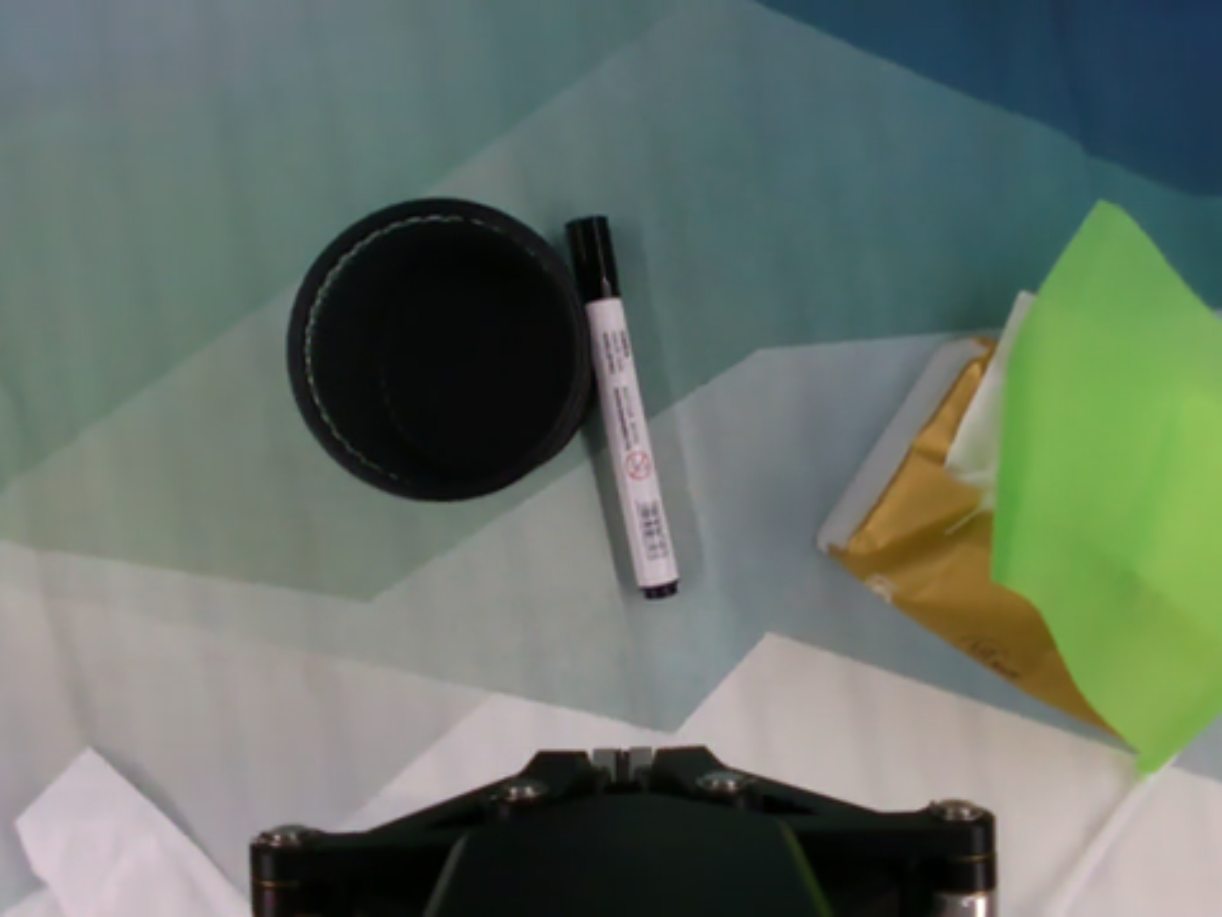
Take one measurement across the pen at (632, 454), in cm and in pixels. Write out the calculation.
Actual span ≈ 14.2 cm
Edges: (584, 217), (661, 597)
Apparent span = √((661 - 584)² + (597 - 217)²) = 388 px
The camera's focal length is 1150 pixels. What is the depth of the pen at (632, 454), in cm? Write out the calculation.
Distance = focal length × actual span / apparent span = 1150 × 14.2 / 388 = 42.1 cm
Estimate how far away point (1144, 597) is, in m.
0.375
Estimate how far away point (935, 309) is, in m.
0.435
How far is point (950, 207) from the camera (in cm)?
43.4
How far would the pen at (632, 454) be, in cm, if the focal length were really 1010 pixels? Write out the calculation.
Distance = focal length × actual span / apparent span = 1010 × 14.2 / 388 = 37.0 cm
